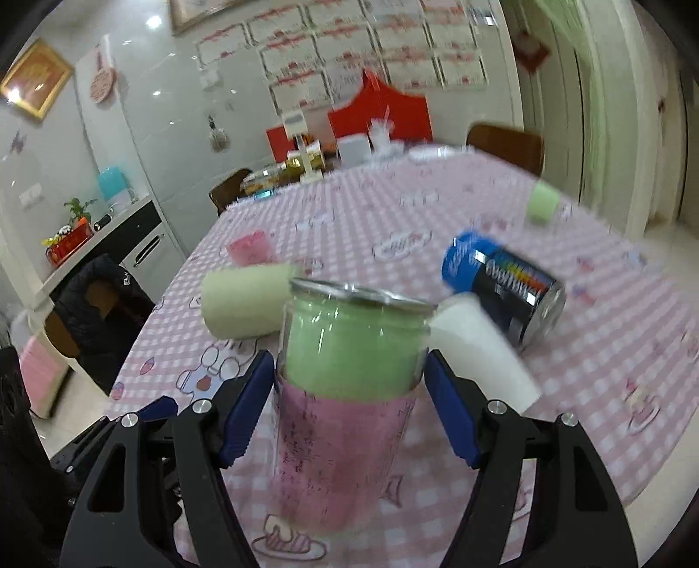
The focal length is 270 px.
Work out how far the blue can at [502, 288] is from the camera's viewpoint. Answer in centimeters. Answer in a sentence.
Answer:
The blue can at [502, 288] sits about 18.9 cm away.
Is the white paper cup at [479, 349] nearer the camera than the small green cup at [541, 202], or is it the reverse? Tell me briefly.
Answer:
Closer: the white paper cup
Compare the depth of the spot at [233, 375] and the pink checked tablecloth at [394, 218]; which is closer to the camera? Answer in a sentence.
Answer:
The closer one is the spot at [233, 375].
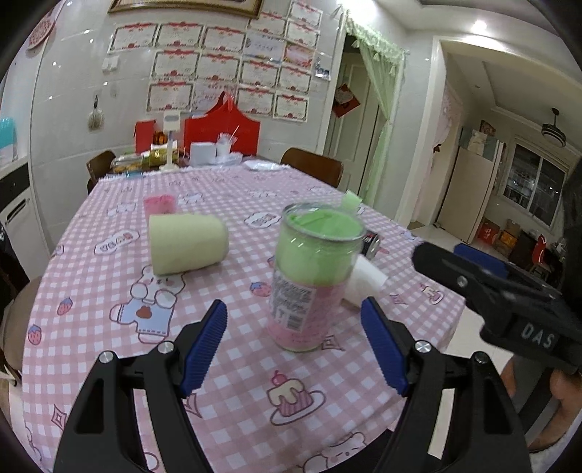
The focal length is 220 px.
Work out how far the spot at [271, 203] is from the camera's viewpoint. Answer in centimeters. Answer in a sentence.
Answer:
The spot at [271, 203] sits about 55.9 cm away.
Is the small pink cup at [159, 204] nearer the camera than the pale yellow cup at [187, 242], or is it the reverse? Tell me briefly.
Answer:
Closer: the pale yellow cup
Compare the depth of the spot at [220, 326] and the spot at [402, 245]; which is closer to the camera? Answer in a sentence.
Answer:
The closer one is the spot at [220, 326].
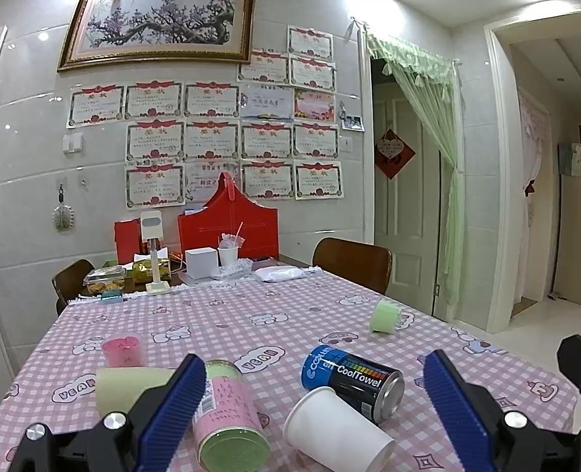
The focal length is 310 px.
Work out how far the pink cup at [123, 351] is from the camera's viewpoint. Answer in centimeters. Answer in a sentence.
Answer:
The pink cup at [123, 351] sits about 35.3 cm away.
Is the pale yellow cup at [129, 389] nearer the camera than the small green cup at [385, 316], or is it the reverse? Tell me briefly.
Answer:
Closer: the pale yellow cup
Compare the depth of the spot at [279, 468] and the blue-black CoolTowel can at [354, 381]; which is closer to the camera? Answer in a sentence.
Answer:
The closer one is the spot at [279, 468].
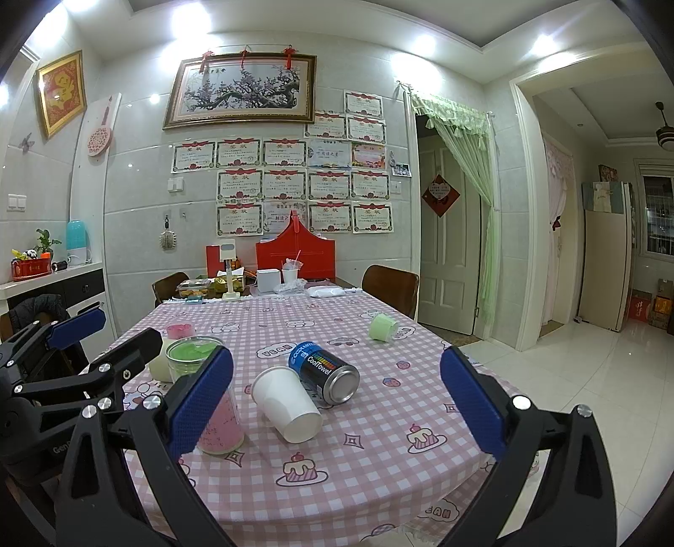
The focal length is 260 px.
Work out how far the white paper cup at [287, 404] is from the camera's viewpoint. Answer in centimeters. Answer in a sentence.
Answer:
The white paper cup at [287, 404] sits about 27.0 cm away.
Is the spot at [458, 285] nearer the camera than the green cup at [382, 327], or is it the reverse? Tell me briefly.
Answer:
Closer: the green cup at [382, 327]
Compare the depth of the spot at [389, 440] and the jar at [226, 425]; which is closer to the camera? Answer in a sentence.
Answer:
The closer one is the jar at [226, 425].
